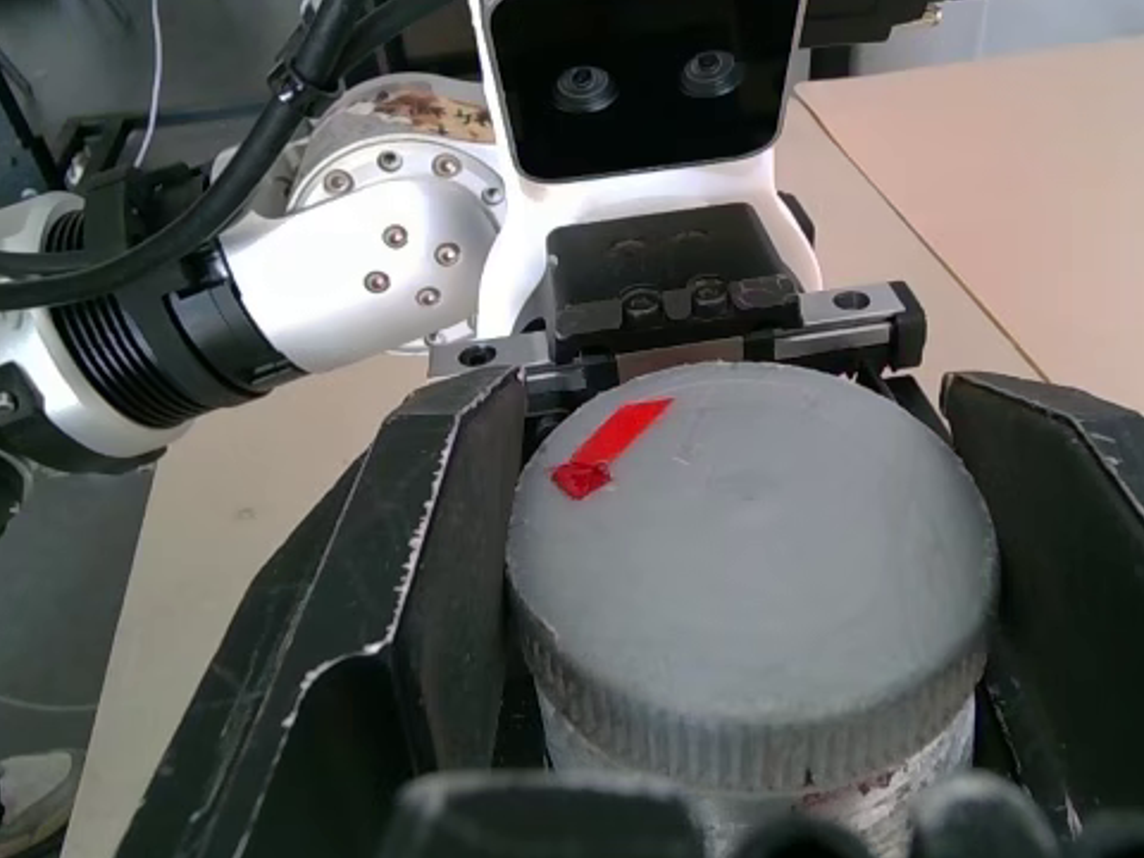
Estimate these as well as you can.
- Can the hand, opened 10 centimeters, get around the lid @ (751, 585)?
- Yes
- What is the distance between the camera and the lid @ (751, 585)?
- The lid @ (751, 585) sits about 8.1 centimeters away.
